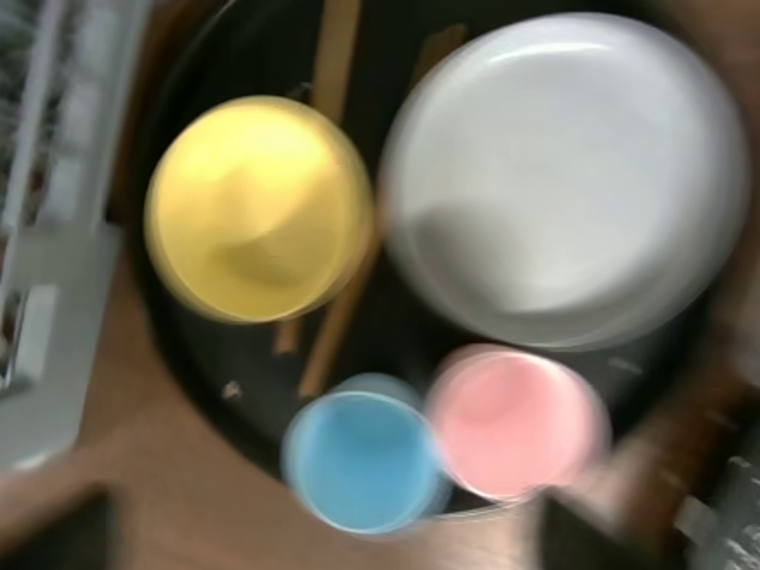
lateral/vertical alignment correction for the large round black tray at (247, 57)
4.8 cm left, then 6.9 cm up
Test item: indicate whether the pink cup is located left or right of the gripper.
right
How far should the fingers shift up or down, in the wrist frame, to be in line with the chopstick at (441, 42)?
7.8 cm up
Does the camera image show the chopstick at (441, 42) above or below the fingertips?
above
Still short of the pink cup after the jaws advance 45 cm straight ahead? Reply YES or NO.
NO
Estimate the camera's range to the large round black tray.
approximately 34.9 cm
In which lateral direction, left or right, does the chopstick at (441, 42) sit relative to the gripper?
right
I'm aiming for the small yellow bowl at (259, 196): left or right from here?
left
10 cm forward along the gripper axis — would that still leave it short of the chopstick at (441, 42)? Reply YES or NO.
YES
